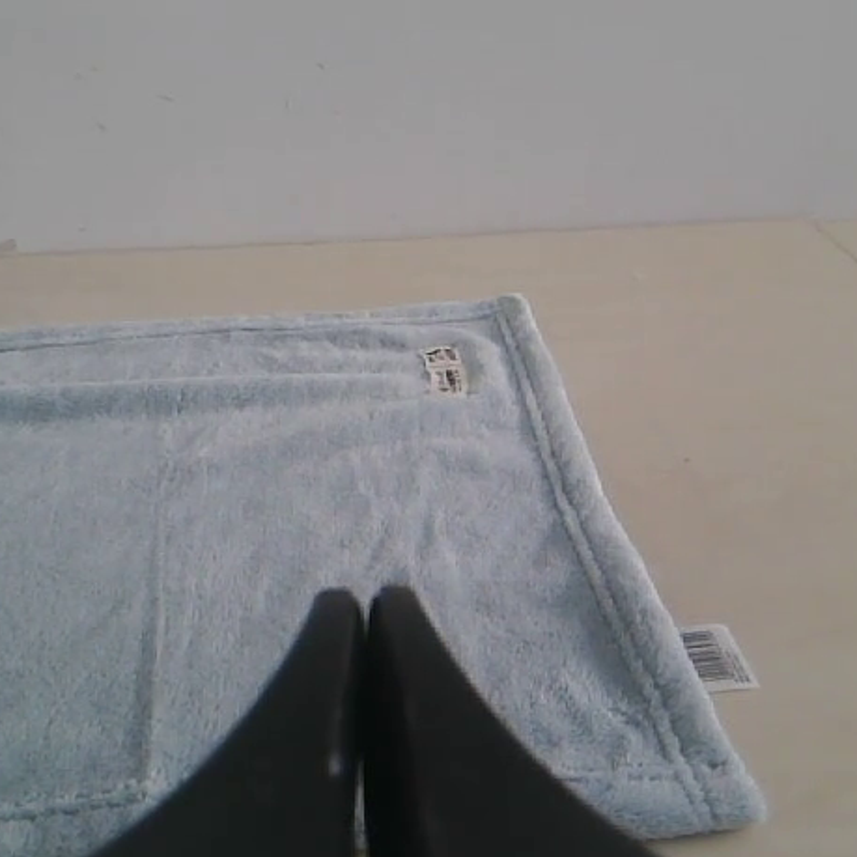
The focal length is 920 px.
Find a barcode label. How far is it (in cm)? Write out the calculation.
Position in the image: (714, 658)
Opposite edges: (702, 626), (733, 690)
Span in the image = √((733 - 702)² + (690 - 626)²) = 71 px
Actual span ≈ 2.7 cm
Depth = focal length × actual span / span in the image = 920 × 2.7 / 71 = 35.0 cm
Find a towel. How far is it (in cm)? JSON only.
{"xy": [112, 540], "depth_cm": 40.2}
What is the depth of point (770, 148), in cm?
66.5
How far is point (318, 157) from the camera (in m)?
0.650
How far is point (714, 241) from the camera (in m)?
0.659
